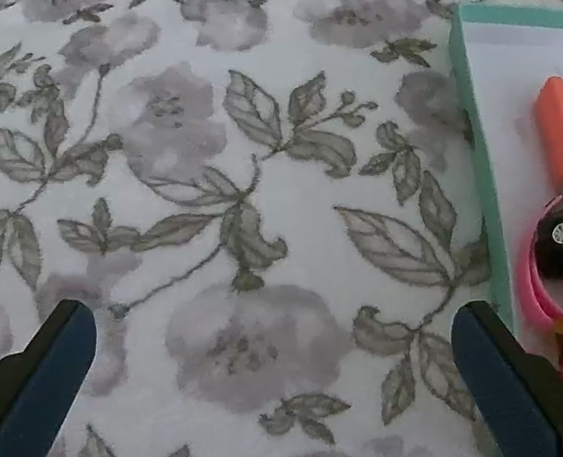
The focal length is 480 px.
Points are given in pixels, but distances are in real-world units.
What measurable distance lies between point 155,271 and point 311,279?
7.2 centimetres

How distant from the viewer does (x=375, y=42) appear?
25.4cm

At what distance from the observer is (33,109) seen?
257 millimetres

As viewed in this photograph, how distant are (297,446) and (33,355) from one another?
130mm

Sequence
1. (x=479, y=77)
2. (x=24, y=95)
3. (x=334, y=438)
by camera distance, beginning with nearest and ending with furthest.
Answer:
(x=334, y=438), (x=479, y=77), (x=24, y=95)

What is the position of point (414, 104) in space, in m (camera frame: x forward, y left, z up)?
(0.238, -0.070, 0.064)

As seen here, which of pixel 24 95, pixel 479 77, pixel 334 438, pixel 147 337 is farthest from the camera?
pixel 24 95

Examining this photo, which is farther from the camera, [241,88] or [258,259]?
[241,88]

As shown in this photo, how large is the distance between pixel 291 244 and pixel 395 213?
0.050 metres

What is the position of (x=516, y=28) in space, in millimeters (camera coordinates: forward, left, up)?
(233, -136, 111)

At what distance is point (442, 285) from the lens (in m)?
0.204

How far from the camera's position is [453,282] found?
20.4 centimetres

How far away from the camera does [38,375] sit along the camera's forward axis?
8.2 centimetres

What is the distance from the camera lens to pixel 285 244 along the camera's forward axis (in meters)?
0.216

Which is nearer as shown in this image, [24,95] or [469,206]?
[469,206]

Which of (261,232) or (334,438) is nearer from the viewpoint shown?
(334,438)

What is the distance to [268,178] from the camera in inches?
9.01

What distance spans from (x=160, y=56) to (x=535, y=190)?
221mm

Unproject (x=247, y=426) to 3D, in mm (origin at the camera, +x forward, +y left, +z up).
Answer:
(189, 14, -84)

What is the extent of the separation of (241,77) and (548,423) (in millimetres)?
229

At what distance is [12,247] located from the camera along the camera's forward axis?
0.738ft

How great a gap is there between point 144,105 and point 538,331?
23.0 cm

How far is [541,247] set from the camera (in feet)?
0.578
